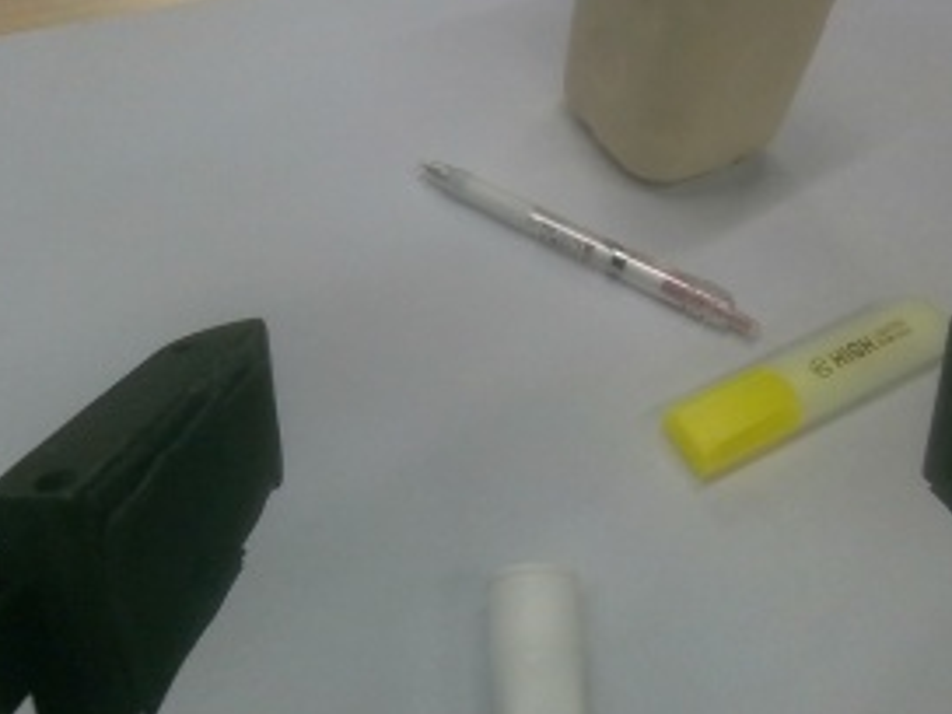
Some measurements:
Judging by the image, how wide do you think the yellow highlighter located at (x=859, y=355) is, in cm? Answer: about 2.6 cm
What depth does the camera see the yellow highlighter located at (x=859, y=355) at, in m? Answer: about 0.264 m
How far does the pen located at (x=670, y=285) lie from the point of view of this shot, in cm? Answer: about 28.4 cm
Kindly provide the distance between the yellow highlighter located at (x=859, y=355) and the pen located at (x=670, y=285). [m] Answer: about 0.070 m
